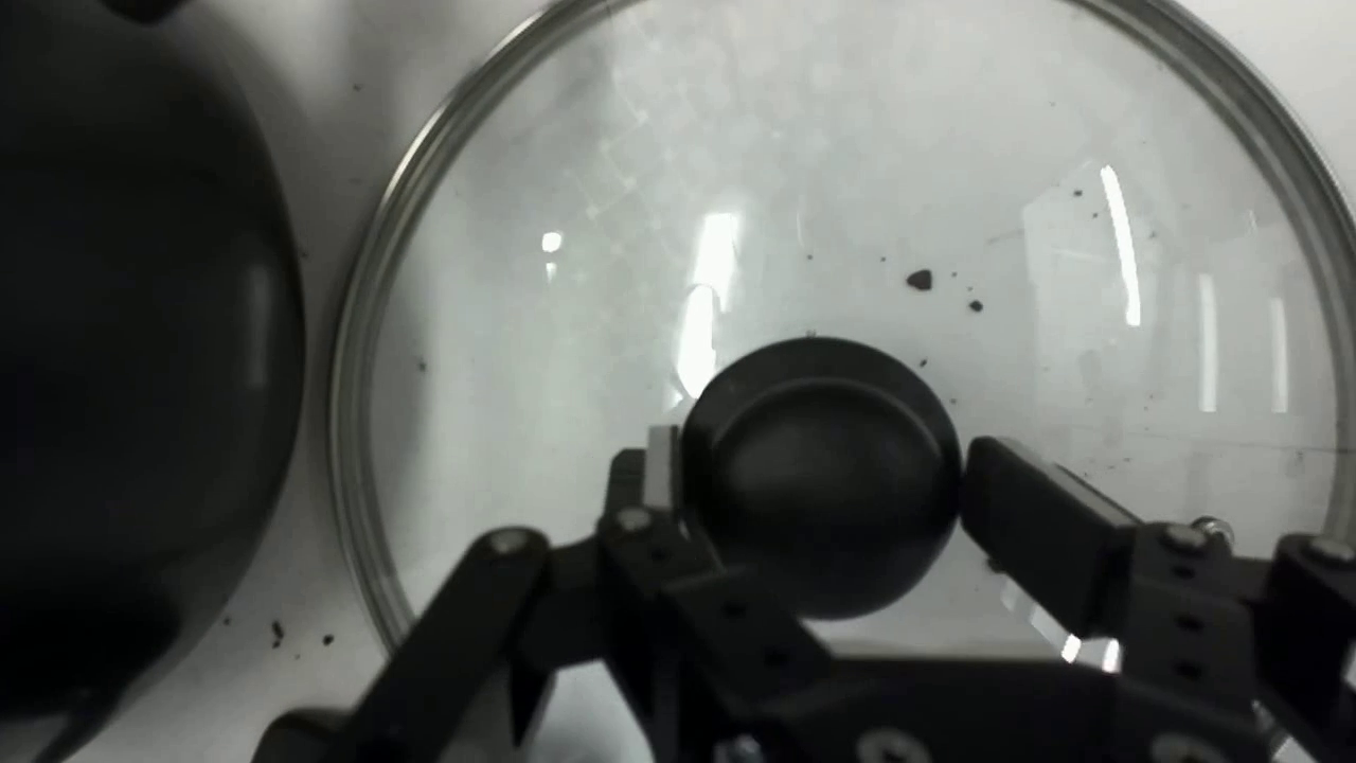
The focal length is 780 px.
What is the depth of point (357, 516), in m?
0.22
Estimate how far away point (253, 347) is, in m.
0.17
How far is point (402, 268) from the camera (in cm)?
20.7
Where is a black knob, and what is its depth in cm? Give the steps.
Position in the image: (825, 489)
Endpoints: (710, 384), (938, 555)
Size in pixels = √((938 − 710)² + (555 − 384)²) = 285 px
Actual size ≈ 5.7 cm
Depth = focal length × actual size ÷ size in pixels = 780 × 5.7 ÷ 285 = 15.6 cm
